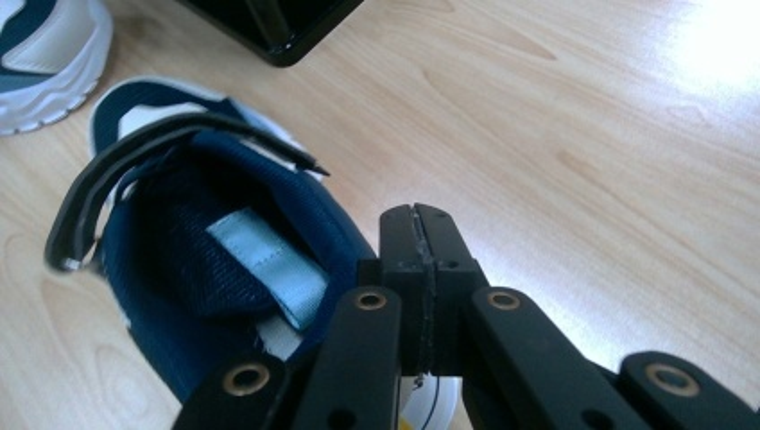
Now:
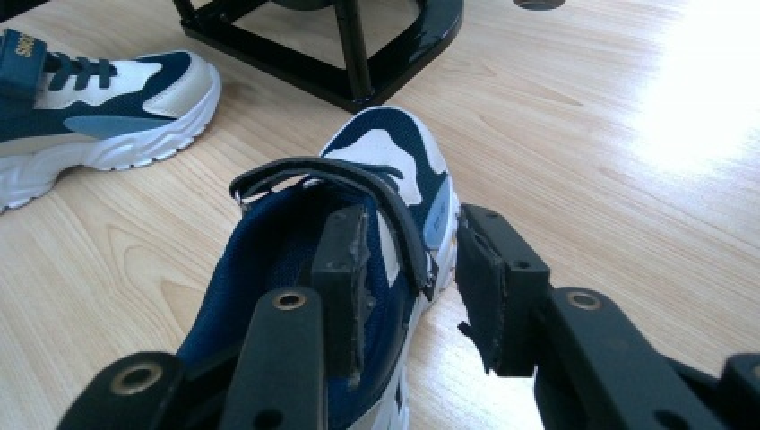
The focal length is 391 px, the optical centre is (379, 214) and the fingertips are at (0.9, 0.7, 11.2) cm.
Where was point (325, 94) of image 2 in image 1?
[239, 37]
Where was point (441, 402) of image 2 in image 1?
out of view
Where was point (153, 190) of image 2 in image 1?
[39, 163]
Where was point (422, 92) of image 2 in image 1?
[359, 34]
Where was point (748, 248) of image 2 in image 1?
[717, 276]
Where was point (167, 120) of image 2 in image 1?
[42, 77]
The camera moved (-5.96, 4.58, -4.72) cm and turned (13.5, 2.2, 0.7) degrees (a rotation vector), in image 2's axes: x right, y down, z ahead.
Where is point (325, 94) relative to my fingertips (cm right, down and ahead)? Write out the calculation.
Match in image 1: (239, 37)
Lens distortion: small
With the camera's turn undone = (239, 37) rotated by (-13.5, -2.2, -0.7) degrees = (231, 139)
Parallax in x = 231 - 325 = -94 px
Pixels from centre = 231 - 379 = -148 px
Depth = (focal length × move right - pixels from centre × move ahead) / parallax = (391 × (-5.96) - (-148) × (-4.72)) / (-94) = (-2330.36 - 698.56) / (-94) = -3028.92 / (-94) = 32.2 cm
Right of the camera = (x - centre x) × depth / focal length = (325 - 379) × 32.2 / 391 = -4.4 cm
Down from the camera = (y - centre y) × depth / focal length = (94 - 214) × 32.2 / 391 = -9.9 cm
Offset = (right, down, depth) - fingertips = (-4.4, -9.9, 32.2) - (0.9, 0.7, 11.2) = (-5.3, -10.6, 21.0) cm
Between the fingers? no
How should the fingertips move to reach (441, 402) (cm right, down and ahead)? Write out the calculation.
Match in image 1: out of view, so can't triangulate
Depth by eye ≈ 18.5 cm
Right of the camera = (x - centre x) × depth / focal length = (441 - 379) × 18.5 / 391 = 2.9 cm
Down from the camera = (y - centre y) × depth / focal length = (402 - 214) × 18.5 / 391 = 8.9 cm
Offset = (right, down, depth) - fingertips = (2.9, 8.9, 18.5) - (0.9, 0.7, 11.2) = (2.0, 8.2, 7.3) cm
Between the fingers? no
